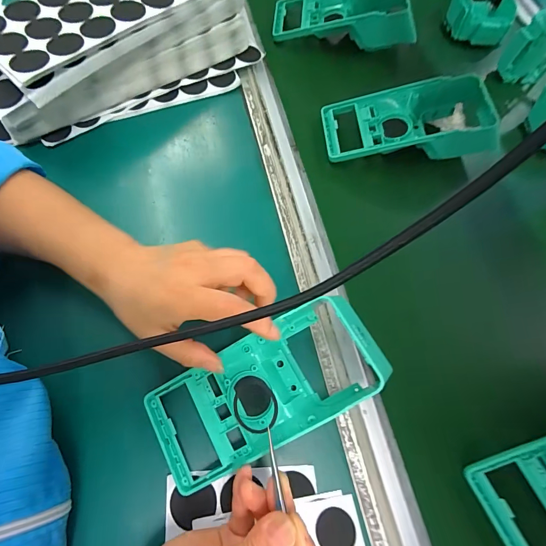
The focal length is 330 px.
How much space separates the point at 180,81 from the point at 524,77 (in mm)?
454

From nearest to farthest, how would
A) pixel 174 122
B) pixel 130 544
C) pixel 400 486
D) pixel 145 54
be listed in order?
1. pixel 130 544
2. pixel 400 486
3. pixel 145 54
4. pixel 174 122

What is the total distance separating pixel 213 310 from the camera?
0.709 feet

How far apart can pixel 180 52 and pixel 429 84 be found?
0.289m

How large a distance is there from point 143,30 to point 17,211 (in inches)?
9.12

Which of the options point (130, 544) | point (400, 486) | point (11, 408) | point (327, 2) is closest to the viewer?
point (11, 408)

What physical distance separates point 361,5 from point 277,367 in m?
0.509

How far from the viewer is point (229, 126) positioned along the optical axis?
0.415m

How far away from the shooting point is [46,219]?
241 mm

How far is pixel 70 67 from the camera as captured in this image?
29.8 cm

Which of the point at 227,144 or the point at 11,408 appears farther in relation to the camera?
the point at 227,144

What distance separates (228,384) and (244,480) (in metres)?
0.072

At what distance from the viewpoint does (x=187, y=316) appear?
0.717ft

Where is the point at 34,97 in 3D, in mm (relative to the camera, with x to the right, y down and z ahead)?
(-225, -164, 287)

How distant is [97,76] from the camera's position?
0.331 meters

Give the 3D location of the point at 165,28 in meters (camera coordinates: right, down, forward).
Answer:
(-0.119, -0.263, 0.351)

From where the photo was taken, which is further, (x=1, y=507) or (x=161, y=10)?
(x=161, y=10)

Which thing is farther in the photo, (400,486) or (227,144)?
(227,144)

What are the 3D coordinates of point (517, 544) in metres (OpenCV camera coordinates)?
(0.179, 0.203, 0.262)

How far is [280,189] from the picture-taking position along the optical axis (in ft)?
1.208

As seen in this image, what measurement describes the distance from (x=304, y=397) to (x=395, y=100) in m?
0.351

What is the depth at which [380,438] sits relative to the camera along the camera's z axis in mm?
282

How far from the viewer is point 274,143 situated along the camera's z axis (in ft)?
1.292
